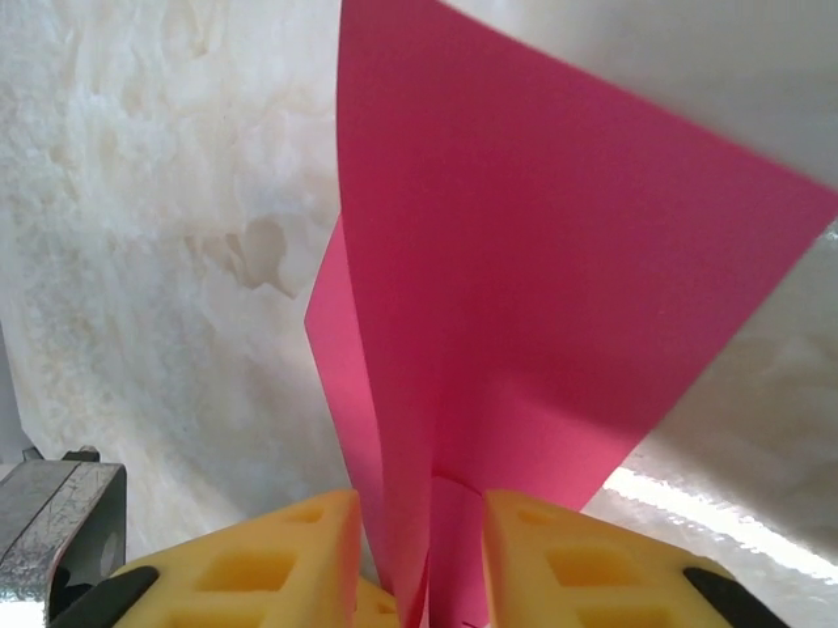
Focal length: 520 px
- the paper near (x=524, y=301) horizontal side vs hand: right
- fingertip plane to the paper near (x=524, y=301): 0.032 metres
